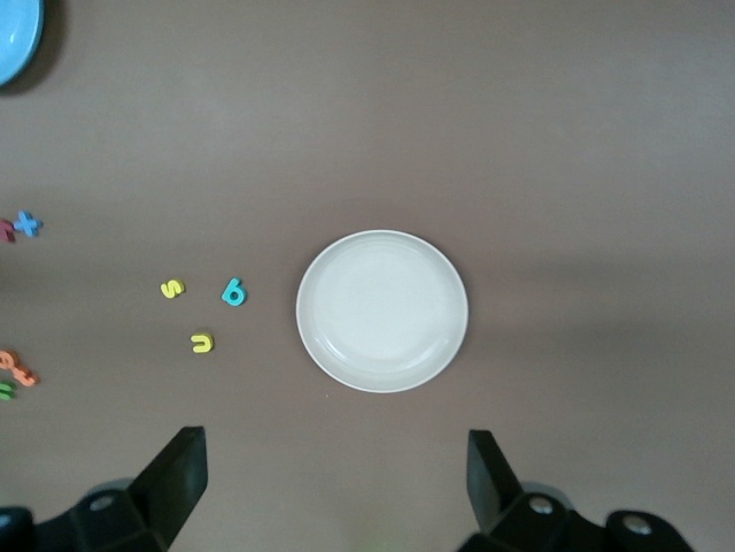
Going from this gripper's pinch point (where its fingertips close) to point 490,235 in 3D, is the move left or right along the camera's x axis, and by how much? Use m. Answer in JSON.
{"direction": "right", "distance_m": 0.149}

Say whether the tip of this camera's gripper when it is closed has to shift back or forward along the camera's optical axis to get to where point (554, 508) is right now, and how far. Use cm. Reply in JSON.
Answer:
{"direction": "back", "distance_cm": 6.3}

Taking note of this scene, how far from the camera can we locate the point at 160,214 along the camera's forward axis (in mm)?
531

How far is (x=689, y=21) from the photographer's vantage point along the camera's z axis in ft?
1.462

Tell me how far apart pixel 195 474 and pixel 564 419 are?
0.524 meters

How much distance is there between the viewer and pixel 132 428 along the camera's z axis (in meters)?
0.604

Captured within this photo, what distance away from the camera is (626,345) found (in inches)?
20.78

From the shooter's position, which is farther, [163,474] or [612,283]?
[612,283]

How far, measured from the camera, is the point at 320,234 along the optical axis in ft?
1.716

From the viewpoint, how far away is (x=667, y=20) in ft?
1.466

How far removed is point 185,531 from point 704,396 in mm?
720

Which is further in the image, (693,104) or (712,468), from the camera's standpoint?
(712,468)

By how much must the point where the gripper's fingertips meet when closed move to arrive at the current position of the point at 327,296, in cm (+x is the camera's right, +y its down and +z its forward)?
(-4.0, -3.8, 37.0)

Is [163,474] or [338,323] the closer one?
[163,474]

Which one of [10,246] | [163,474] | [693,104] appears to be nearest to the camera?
[163,474]

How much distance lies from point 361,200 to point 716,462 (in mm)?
549

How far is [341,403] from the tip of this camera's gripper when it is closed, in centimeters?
42.3

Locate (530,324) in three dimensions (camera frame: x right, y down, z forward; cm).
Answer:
(19.1, 5.6, 53.1)

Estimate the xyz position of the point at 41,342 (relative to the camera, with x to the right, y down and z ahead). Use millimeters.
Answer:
(-435, 85, 583)

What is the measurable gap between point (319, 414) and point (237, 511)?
7.90 inches

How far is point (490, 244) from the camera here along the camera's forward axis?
1.679ft

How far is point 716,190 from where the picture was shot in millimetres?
481

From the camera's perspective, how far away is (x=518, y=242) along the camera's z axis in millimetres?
509

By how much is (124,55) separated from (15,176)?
20.3 cm

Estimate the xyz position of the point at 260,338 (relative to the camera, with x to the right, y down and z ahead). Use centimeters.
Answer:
(-13.9, 7.7, 56.0)

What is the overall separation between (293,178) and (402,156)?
12.7cm

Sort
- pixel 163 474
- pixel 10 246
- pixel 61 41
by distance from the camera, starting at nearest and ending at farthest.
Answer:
pixel 163 474, pixel 61 41, pixel 10 246
